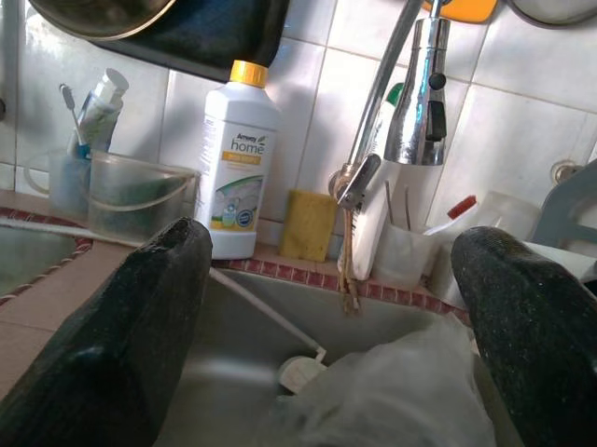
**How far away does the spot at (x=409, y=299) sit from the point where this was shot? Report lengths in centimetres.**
46.5cm

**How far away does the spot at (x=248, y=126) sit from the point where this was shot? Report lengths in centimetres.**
39.9cm

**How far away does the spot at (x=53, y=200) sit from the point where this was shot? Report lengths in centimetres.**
44.9cm

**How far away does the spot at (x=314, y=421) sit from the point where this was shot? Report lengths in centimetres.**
35.6cm

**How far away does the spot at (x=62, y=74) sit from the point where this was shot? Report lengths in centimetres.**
47.0cm

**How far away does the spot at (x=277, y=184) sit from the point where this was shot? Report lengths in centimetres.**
50.5cm

